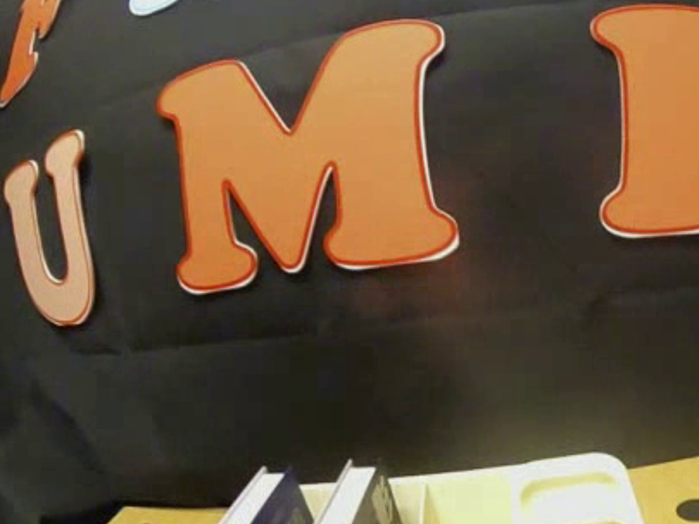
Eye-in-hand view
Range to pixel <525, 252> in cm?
~58.9cm
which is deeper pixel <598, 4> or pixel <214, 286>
Pixel <214, 286>
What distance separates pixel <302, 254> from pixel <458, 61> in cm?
~29.0cm
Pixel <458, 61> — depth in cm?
~56.8cm
